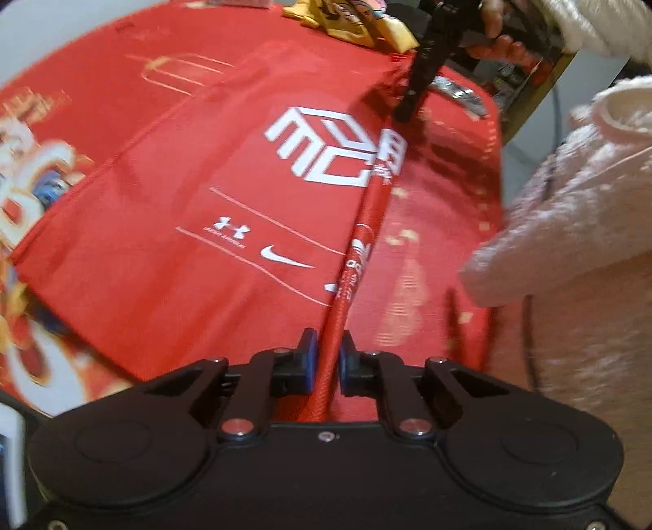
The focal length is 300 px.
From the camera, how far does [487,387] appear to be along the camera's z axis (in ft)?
0.24

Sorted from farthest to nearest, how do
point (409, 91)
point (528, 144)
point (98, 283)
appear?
point (528, 144), point (409, 91), point (98, 283)

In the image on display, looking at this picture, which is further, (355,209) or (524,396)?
(355,209)

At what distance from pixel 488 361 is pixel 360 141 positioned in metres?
0.22

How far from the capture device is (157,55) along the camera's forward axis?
290 mm

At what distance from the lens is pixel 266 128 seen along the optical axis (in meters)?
0.25

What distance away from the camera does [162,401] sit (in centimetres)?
6.3

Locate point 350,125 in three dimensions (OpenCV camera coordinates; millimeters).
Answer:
(28, -147, 285)

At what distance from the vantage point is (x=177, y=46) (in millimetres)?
311

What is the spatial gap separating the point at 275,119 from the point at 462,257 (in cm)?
20.8

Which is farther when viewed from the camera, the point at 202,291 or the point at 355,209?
the point at 355,209

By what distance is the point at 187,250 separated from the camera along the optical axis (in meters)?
0.18

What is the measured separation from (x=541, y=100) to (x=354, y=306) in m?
2.00

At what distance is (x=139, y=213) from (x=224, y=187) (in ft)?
0.21

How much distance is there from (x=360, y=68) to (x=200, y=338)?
16.44 inches

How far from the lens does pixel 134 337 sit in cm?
13.6

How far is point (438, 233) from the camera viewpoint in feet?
0.80

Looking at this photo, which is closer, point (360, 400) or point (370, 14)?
point (360, 400)

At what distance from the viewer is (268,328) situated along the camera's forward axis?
16.8 cm

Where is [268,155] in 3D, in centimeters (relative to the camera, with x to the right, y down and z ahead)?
(-4.4, -9.3, 23.3)

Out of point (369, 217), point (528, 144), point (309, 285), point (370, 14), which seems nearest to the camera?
point (309, 285)

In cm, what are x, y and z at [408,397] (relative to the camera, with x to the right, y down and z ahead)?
(2.3, 3.3, 7.4)

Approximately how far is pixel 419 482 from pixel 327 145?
0.861 feet
